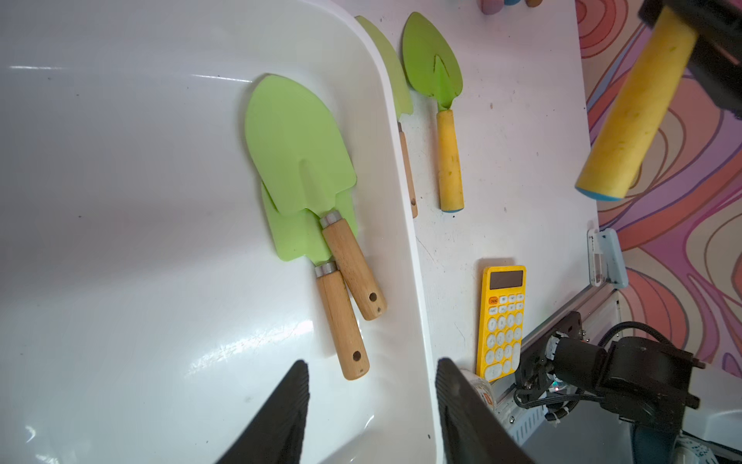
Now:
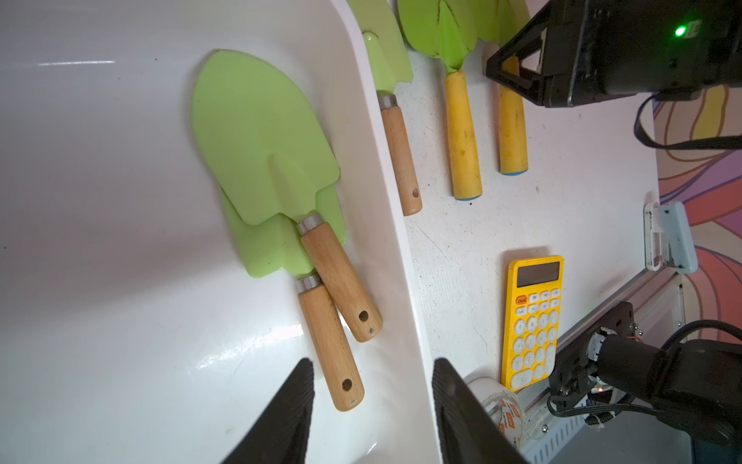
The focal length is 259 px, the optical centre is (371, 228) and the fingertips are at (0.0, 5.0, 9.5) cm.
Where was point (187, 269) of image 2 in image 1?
[228, 249]
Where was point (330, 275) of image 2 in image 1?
[347, 261]
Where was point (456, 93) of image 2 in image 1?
[446, 126]
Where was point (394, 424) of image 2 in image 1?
[391, 402]
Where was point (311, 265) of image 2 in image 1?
[329, 253]
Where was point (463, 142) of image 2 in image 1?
[450, 164]
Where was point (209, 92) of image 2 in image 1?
[259, 107]
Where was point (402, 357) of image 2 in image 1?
[403, 338]
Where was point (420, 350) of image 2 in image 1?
[421, 331]
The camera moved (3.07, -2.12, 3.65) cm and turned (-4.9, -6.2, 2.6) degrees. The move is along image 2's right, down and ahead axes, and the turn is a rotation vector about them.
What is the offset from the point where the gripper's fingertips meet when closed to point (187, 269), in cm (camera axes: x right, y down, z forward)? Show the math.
In image 1: (228, 249)
Lens distortion: small
Without the rotation = (228, 249) rotated by (4.9, 6.2, -2.6) degrees = (264, 232)
Parallax in x = 264 - 187 = 77 px
Pixels from centre = 264 - 371 = -107 px
Depth = (focal length * move right - pixels from centre * move ahead) / parallax = (259 * 3.07 - (-107) * 3.65) / 77 = (795.13 - (-390.55)) / 77 = 1185.68 / 77 = 15.4 cm
Right of the camera ~ -10.9 cm
Down from the camera ~ 2.3 cm
Offset = (right, down, depth) - fingertips = (-10.9, 2.3, 15.4) - (0.0, 5.0, 9.5) = (-10.9, -2.7, 5.9) cm
Would the fingertips close on that exact spot? no
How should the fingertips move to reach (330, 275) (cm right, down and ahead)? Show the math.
In image 1: (347, 261)
Lens distortion: small
Without the rotation = (347, 261) rotated by (4.9, 6.2, -2.6) degrees = (376, 239)
Parallax in x = 376 - 330 = 46 px
Pixels from centre = 376 - 371 = 5 px
Depth = (focal length * move right - pixels from centre * move ahead) / parallax = (259 * 3.07 - 5 * 3.65) / 46 = (795.13 - 18.25) / 46 = 776.88 / 46 = 16.9 cm
Right of the camera ~ -2.7 cm
Down from the camera ~ 2.8 cm
Offset = (right, down, depth) - fingertips = (-2.7, 2.8, 16.9) - (0.0, 5.0, 9.5) = (-2.7, -2.2, 7.4) cm
Would the fingertips close on that exact spot? no
